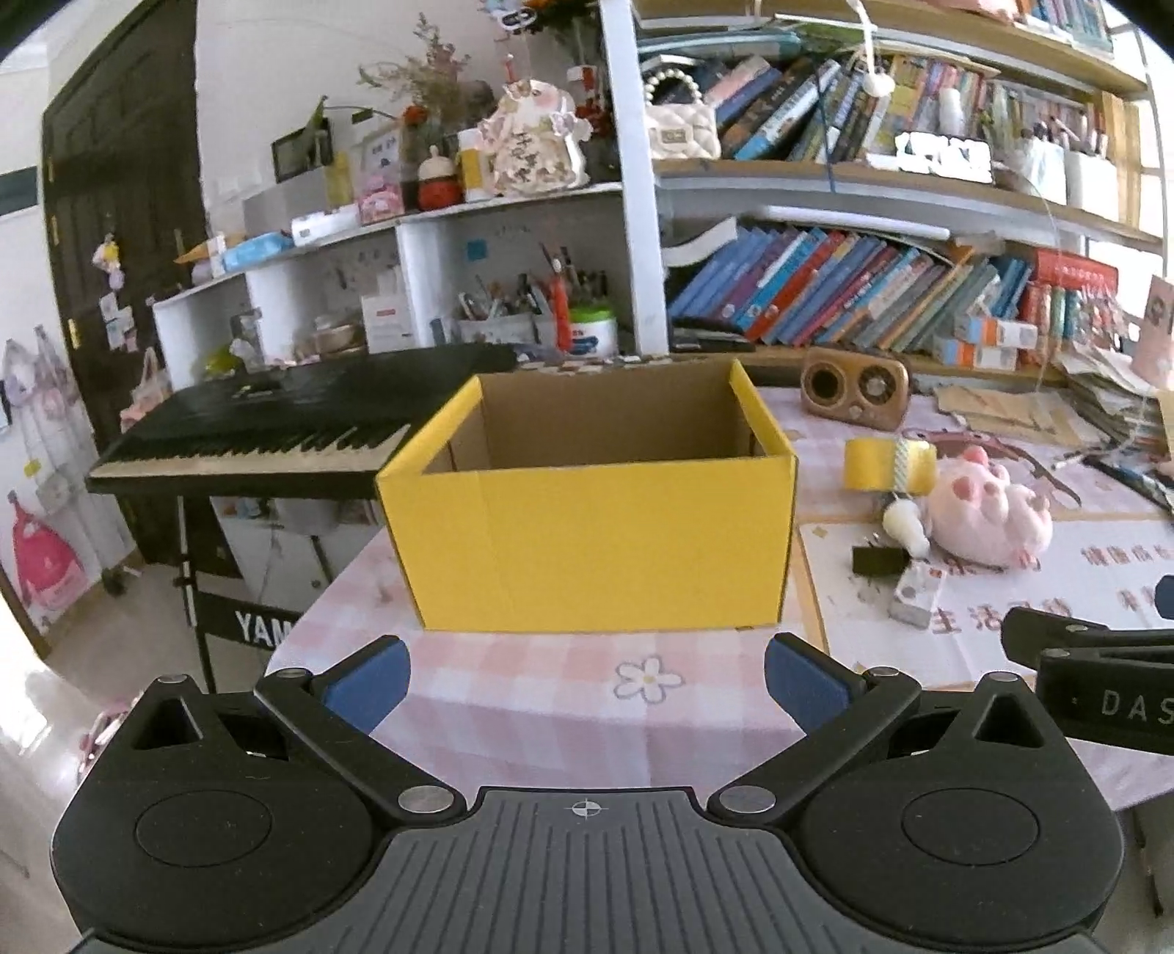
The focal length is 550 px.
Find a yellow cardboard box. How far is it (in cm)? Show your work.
Location: (595, 544)
Edge pixels: (383, 509), (795, 489)
Size in pixels = sqrt((795 - 383)^2 + (509 - 489)^2) = 412 px
Actual size: about 23.3 cm
Distance from the camera = focal length * actual size / size in pixels = 550 * 23.3 / 412 = 31.1 cm
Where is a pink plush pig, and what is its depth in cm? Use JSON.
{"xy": [987, 511], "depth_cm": 31.7}
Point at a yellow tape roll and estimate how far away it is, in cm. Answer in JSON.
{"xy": [888, 463], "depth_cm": 38.2}
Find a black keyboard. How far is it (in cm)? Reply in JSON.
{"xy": [294, 434], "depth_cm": 72.3}
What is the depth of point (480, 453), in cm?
48.1
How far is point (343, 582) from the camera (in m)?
0.414
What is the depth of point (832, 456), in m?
0.530
